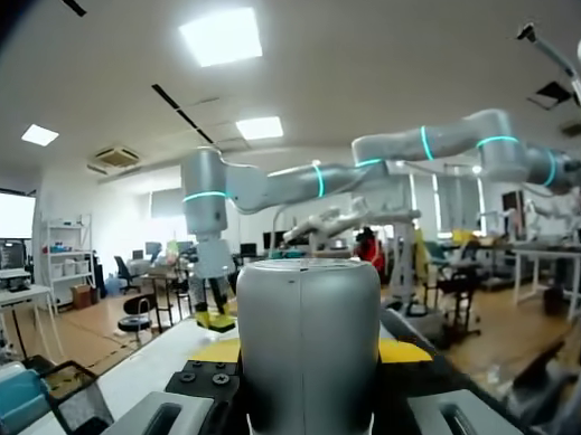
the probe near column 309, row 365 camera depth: 0.2 ft.
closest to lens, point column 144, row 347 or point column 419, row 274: Point column 144, row 347.
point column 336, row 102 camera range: 8.7 ft.
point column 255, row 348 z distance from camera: 0.2 ft.
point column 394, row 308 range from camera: 6.7 ft.
